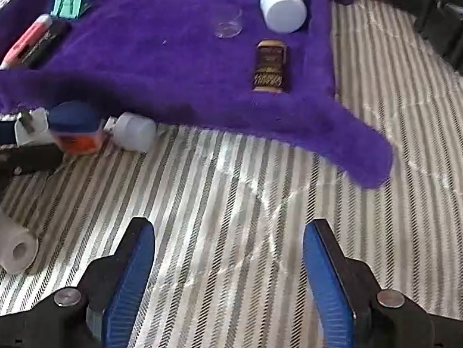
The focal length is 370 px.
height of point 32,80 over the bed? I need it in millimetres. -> 35
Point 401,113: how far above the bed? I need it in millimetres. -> 0
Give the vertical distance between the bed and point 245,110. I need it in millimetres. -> 29
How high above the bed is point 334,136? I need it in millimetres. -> 23
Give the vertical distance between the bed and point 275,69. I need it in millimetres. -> 16
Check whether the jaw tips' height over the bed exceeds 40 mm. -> Yes
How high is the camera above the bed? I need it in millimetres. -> 190
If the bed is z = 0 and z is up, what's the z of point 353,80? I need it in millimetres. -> 0
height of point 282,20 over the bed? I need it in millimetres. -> 20
